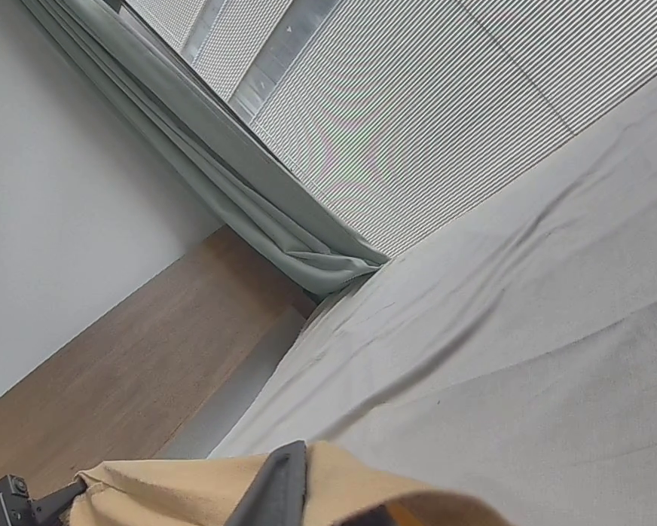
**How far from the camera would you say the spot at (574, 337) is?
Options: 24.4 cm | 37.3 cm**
37.3 cm

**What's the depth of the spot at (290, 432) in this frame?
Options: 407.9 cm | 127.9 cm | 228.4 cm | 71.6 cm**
71.6 cm

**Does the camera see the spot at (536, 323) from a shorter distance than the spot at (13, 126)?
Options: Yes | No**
Yes

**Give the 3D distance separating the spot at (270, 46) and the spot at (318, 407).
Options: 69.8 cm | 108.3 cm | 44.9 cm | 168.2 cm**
108.3 cm

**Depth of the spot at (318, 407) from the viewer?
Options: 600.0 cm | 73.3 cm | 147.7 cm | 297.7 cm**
73.3 cm

